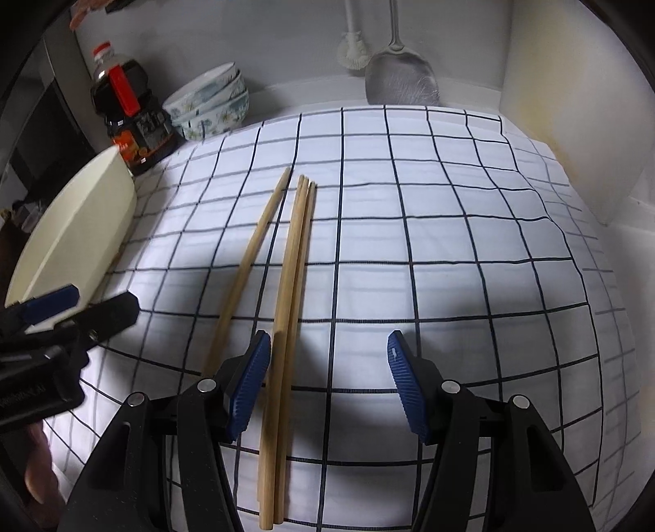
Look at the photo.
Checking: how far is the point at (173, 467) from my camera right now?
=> 10.0 cm.
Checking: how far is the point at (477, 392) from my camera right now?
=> 10.8 cm.
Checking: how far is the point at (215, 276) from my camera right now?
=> 17.0 cm.
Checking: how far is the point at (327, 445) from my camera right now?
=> 10.6 cm.
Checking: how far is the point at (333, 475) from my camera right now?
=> 9.7 cm.
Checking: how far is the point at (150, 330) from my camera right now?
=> 15.3 cm.
